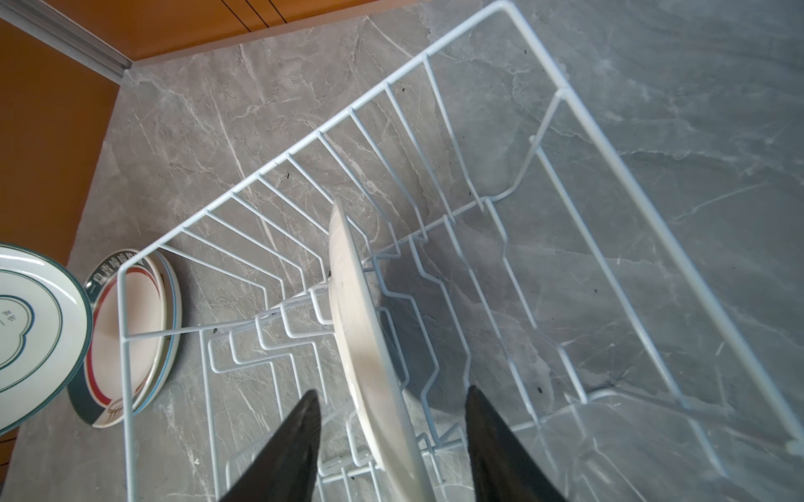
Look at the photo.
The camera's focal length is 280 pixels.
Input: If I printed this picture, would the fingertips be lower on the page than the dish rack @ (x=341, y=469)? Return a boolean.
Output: false
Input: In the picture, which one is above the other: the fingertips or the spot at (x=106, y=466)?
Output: the fingertips
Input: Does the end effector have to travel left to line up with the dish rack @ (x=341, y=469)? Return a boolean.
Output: true
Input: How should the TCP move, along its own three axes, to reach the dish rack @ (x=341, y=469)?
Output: left by 4.3 cm, down by 19.4 cm, forward by 7.8 cm
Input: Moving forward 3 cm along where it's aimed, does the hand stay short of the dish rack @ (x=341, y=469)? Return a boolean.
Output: true
